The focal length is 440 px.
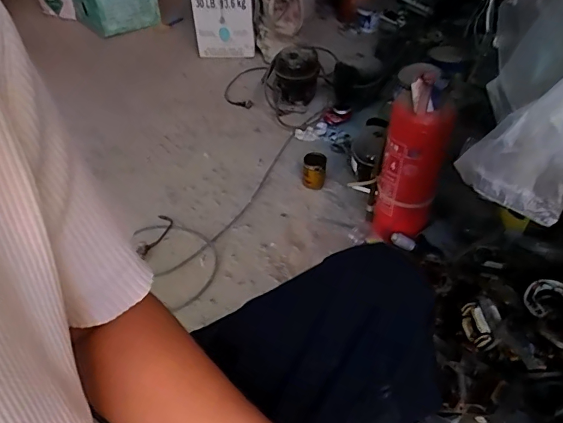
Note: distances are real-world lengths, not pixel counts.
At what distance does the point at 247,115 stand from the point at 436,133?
86.1 centimetres

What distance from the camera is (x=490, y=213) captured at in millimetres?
1135

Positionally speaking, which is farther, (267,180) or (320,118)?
(320,118)

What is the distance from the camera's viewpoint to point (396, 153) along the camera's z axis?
3.018 feet

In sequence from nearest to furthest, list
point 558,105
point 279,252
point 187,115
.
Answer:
point 558,105, point 279,252, point 187,115

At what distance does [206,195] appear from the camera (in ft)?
4.06

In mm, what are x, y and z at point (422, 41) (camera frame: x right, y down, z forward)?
(613, -739, 1896)

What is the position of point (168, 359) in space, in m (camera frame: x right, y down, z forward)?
(-0.079, 0.102, 0.303)

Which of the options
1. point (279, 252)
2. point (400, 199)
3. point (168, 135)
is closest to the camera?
point (400, 199)

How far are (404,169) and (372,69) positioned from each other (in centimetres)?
70.1

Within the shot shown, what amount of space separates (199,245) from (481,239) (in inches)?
26.99

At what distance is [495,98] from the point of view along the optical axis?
66.2 cm

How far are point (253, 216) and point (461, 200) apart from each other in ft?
1.84

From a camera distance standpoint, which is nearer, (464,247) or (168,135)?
(464,247)

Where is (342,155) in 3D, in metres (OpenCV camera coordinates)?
(0.193, -0.177, 1.381)

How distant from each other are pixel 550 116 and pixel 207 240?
0.81m

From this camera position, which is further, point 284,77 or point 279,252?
point 284,77

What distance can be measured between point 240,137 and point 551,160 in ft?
3.60

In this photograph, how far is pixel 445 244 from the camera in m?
1.01

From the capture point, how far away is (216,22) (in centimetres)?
174.6

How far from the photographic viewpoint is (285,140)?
1472 millimetres

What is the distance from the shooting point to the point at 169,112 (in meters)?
1.63

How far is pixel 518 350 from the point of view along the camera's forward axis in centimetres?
69.0
